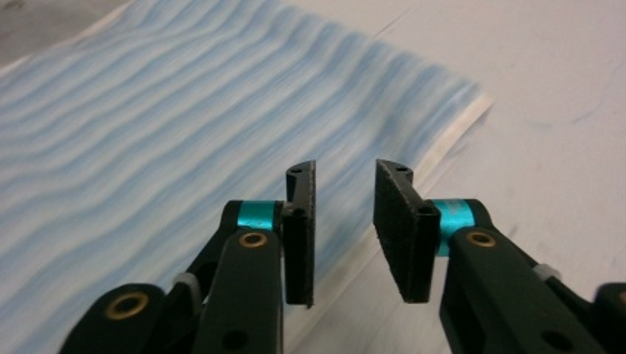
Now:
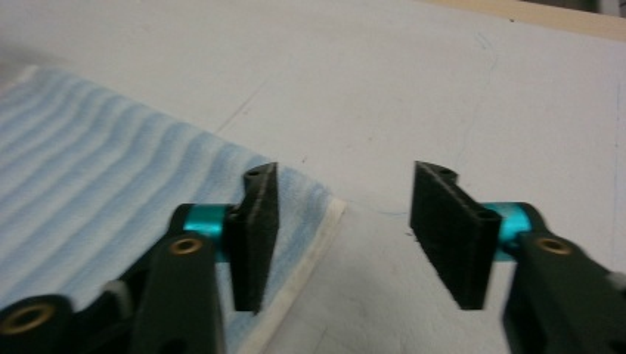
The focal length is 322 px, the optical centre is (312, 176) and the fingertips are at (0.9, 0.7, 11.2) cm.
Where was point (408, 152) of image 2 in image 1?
[551, 81]
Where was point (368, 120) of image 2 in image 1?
[509, 49]
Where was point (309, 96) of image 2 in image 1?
[449, 23]
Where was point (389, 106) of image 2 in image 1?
[530, 41]
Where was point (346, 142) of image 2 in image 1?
[487, 64]
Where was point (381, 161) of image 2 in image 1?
[523, 84]
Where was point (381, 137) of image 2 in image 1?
[523, 65]
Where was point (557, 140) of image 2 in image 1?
out of view
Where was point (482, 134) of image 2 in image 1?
out of view
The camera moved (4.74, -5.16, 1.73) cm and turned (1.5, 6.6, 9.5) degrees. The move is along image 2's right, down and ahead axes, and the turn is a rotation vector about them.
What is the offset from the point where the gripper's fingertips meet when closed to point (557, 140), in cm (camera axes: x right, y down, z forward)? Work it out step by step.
Same point in image 1: out of view, so can't triangulate
Depth by eye ≈ 17.5 cm
Right of the camera ≈ 13.5 cm
Down from the camera ≈ -2.0 cm
Offset = (right, down, depth) - fingertips = (13.5, -2.0, 17.5) - (0.9, 0.7, 11.2) = (12.6, -2.7, 6.3) cm
Would closing now pinch that exact spot? no
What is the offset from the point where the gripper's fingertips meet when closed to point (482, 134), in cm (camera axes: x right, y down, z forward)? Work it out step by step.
Same point in image 1: out of view, so can't triangulate
Depth by eye ≈ 18.1 cm
Right of the camera = (x - centre x) × depth / focal length = (482 - 312) × 18.1 / 322 = 9.6 cm
Down from the camera = (y - centre y) × depth / focal length = (134 - 176) × 18.1 / 322 = -2.4 cm
Offset = (right, down, depth) - fingertips = (9.6, -2.4, 18.1) - (0.9, 0.7, 11.2) = (8.7, -3.1, 6.9) cm
Would closing now pinch that exact spot? no
